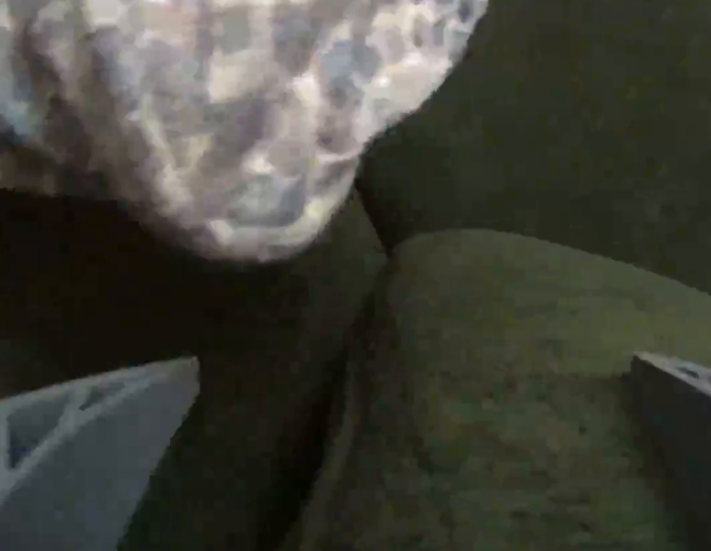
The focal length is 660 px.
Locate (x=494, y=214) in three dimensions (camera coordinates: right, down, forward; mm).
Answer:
(119, -51, 556)

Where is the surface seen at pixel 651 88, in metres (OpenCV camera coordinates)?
(0.266, -0.165, 0.549)

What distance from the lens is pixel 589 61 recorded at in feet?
1.823

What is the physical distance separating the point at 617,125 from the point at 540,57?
0.093m

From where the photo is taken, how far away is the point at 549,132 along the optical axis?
0.553 m

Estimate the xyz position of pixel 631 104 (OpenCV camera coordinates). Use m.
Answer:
(0.245, -0.149, 0.548)

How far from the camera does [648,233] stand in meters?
0.533

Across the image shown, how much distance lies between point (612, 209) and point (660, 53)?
160 mm

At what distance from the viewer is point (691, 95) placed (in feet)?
1.795

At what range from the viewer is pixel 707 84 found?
0.549 meters

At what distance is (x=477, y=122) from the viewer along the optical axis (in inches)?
22.21

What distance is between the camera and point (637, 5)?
22.08 inches

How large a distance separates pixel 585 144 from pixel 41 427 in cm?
53.5

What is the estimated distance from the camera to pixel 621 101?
54.9 centimetres

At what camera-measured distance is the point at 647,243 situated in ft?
1.747
